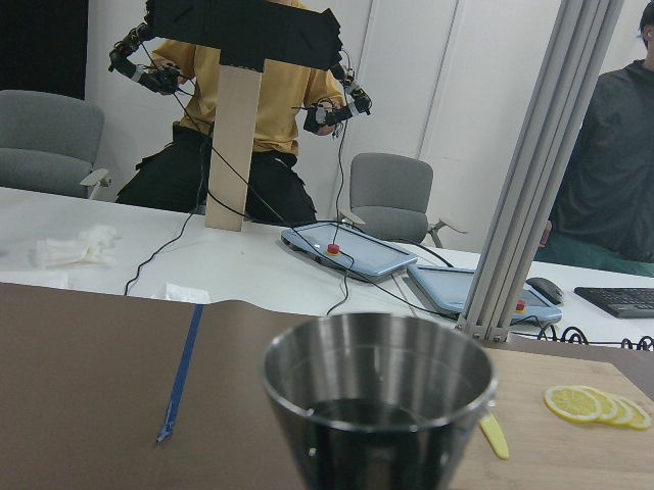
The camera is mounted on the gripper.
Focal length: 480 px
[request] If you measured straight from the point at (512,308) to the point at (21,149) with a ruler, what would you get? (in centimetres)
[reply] 211.6 centimetres
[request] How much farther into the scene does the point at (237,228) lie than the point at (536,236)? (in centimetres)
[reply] 59.5 centimetres
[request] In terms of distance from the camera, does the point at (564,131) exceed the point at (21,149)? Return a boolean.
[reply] False
